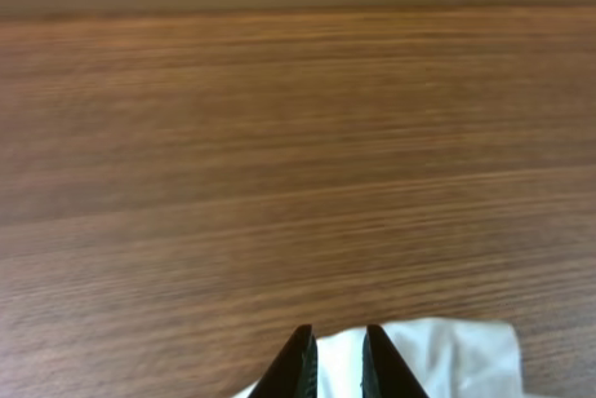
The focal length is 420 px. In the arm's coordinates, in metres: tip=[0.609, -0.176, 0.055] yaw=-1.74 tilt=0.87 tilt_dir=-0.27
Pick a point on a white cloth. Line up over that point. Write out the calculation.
White cloth: pixel (462, 356)
Where the gripper would land: (321, 357)
Offset right in the picture ≈ 0.053 m
Offset up in the picture ≈ 0.001 m
Picture right, in the arm's axes = (cos(yaw), sin(yaw)) = (cos(-1.74), sin(-1.74)) = (-0.168, -0.986)
Picture up, in the arm's axes = (-sin(yaw), cos(yaw)) = (0.986, -0.168)
Move = offset right · picture right + offset up · picture up = 0.053 · (-0.168, -0.986) + 0.001 · (0.986, -0.168) = (-0.008, -0.052) m
Goal = tip + move = (0.609, -0.176) + (-0.008, -0.052) = (0.601, -0.228) m
Length of the move = √((-0.008)² + (-0.052)²) = 0.053 m
Lined up before the move (within 0.02 m)? 0.053 ≥ 0.02, so no
